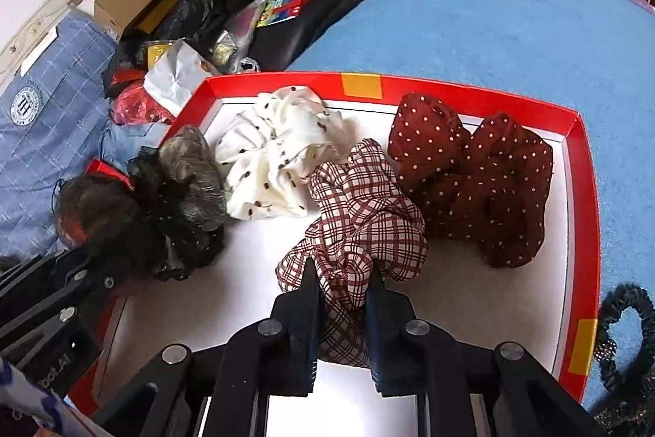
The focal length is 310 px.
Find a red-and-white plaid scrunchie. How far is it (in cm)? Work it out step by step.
Location: (367, 217)
Edge pixels: (304, 234), (417, 275)
Size in the image = √((417 - 304)² + (275 - 234)²) = 120 px
True size ≈ 4.8 cm
Depth = focal length × true size / size in the image = 310 × 4.8 / 120 = 12.4 cm
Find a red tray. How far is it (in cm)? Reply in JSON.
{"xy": [587, 162], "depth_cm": 12.4}
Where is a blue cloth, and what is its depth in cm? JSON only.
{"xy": [519, 30], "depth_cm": 22.6}
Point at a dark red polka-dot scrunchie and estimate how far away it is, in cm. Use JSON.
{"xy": [483, 177], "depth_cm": 12.1}
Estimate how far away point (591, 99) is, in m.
0.174
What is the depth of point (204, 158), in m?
0.163
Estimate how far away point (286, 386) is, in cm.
6.5
